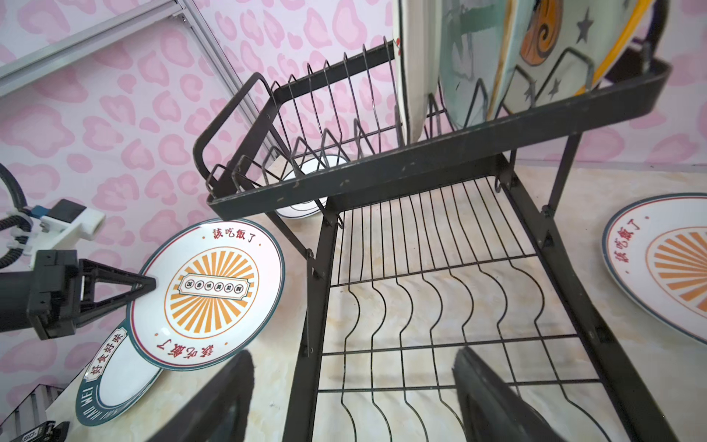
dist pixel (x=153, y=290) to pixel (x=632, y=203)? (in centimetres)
62.1 cm
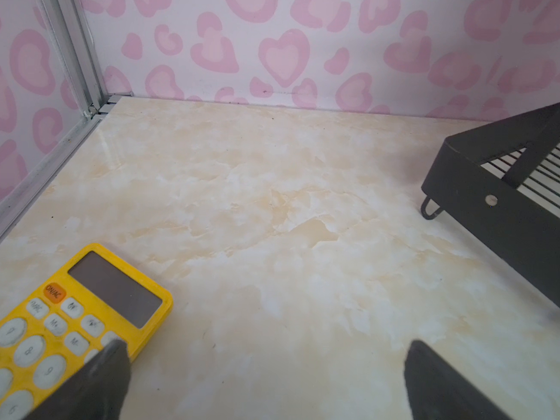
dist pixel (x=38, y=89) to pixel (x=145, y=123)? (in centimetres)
14.0 cm
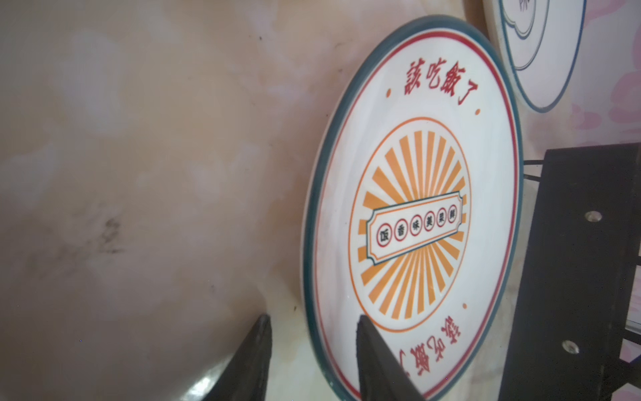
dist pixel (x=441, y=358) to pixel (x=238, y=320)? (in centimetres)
14.1 cm
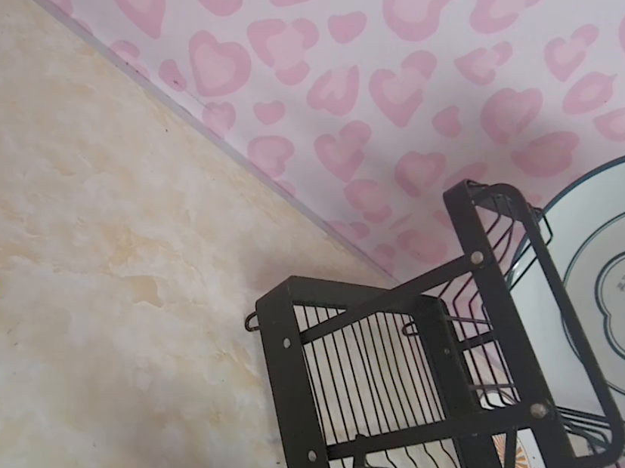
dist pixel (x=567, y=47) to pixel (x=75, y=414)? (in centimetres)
55.1 cm
